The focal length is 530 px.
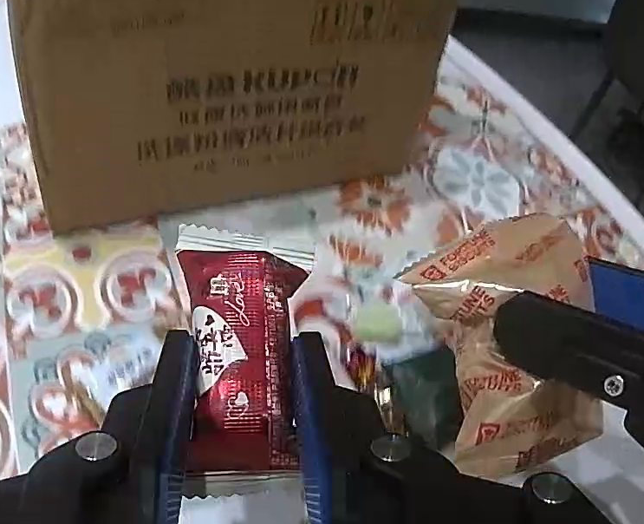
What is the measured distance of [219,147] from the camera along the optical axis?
0.27 metres

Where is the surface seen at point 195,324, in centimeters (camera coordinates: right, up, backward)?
(-2.9, -1.5, -12.1)

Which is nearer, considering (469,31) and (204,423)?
(204,423)

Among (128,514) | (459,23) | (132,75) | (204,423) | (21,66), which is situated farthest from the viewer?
(459,23)

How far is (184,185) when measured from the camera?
0.28 meters

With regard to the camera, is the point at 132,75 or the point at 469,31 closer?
the point at 132,75

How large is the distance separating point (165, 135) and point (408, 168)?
0.607 feet

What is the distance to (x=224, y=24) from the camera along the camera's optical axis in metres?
0.21

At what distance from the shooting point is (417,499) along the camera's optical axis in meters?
0.07

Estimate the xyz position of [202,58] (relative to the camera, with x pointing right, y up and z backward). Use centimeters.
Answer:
(-5.2, 9.1, -22.3)

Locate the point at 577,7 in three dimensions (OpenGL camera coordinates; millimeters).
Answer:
(1480, 1349, -2483)

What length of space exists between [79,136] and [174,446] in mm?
188

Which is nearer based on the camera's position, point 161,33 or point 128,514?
point 128,514

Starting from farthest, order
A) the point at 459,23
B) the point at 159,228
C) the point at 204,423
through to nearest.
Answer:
1. the point at 459,23
2. the point at 159,228
3. the point at 204,423

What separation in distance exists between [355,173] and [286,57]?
109 mm

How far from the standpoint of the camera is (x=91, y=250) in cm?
27.1

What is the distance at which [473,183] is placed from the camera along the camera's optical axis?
0.38 m

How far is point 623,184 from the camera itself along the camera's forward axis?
1763mm

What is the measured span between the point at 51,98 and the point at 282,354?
164mm

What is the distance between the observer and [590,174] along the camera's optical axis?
41.2cm

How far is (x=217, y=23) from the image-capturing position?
0.21 metres

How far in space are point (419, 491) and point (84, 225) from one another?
0.25m

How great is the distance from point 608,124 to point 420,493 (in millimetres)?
2402
